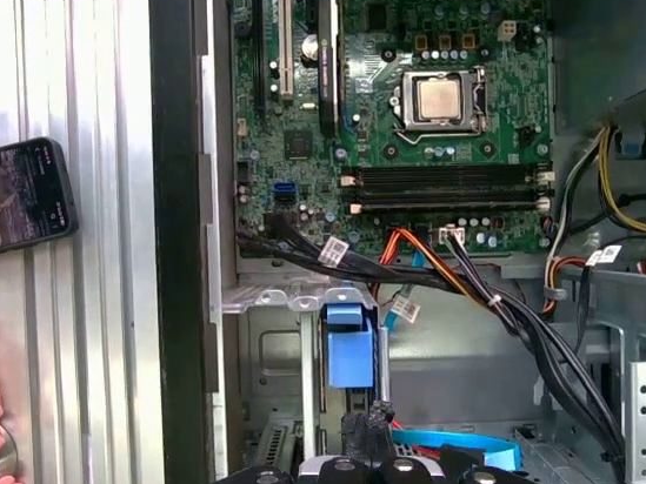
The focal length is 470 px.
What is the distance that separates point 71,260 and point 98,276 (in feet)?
0.084

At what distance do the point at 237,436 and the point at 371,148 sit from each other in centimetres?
23.3

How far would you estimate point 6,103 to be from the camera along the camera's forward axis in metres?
0.380

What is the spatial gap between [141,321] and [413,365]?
0.734ft

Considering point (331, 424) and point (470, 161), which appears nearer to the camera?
point (331, 424)

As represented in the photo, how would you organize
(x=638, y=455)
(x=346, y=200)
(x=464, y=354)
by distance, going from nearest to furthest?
1. (x=638, y=455)
2. (x=346, y=200)
3. (x=464, y=354)

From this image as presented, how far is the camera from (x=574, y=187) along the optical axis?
353 mm

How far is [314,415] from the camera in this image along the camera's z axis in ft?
0.731

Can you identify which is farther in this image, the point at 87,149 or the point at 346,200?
the point at 87,149

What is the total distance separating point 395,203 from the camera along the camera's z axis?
0.348 meters

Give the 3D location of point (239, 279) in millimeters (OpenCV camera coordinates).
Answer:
(-66, 30, 372)

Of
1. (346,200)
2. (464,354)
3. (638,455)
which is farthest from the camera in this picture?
(464,354)

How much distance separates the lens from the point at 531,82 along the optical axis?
1.175 feet

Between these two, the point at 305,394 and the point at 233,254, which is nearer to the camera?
the point at 305,394

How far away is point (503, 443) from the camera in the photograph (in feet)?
0.700

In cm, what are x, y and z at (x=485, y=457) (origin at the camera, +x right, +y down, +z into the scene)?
(6.3, 8.4, 17.6)

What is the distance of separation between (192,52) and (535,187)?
26.5 centimetres

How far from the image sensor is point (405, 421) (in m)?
0.376

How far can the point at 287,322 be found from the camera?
0.374 metres

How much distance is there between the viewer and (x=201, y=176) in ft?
0.682

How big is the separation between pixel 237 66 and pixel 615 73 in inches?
10.36

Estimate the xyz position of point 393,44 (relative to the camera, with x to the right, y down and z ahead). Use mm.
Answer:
(55, -153, 360)

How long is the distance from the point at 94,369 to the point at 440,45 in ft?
1.233
